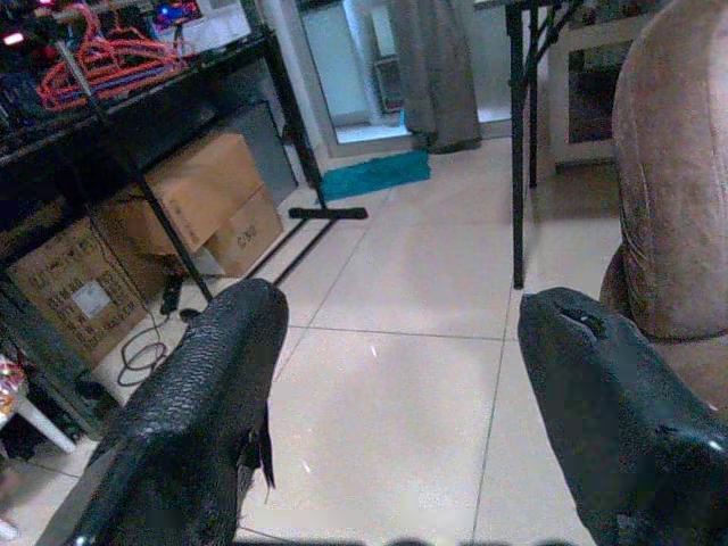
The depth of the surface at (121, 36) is 114 cm.
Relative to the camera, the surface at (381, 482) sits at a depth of 90 cm.
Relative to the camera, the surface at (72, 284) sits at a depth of 136 cm.
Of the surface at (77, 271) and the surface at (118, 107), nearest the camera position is the surface at (118, 107).
